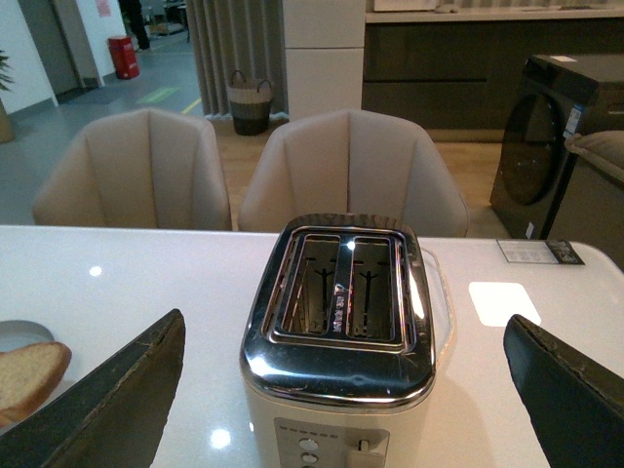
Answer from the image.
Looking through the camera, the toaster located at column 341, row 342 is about 30.1 cm away.
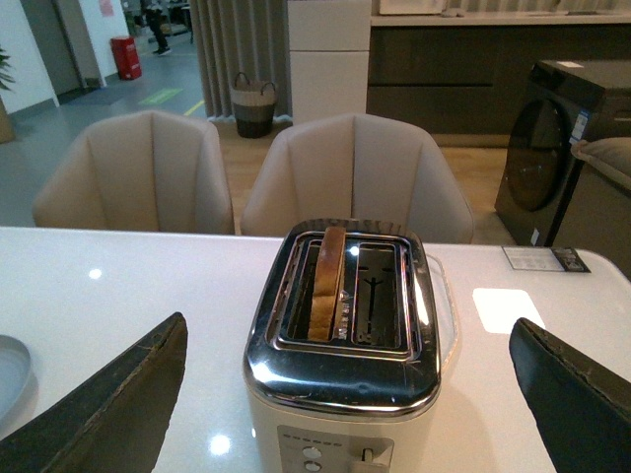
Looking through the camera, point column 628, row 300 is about 63.5 cm away.
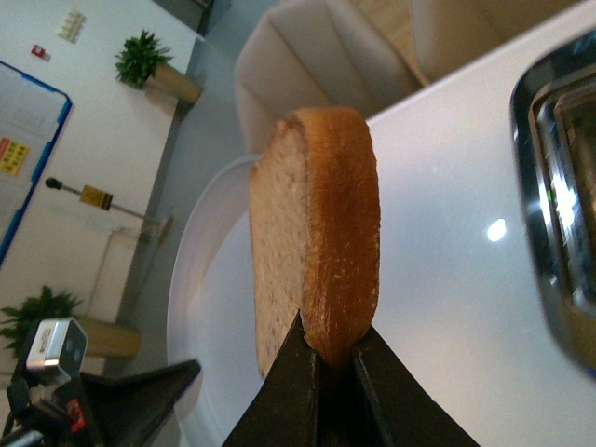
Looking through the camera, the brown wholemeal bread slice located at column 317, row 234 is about 8.0 cm away.
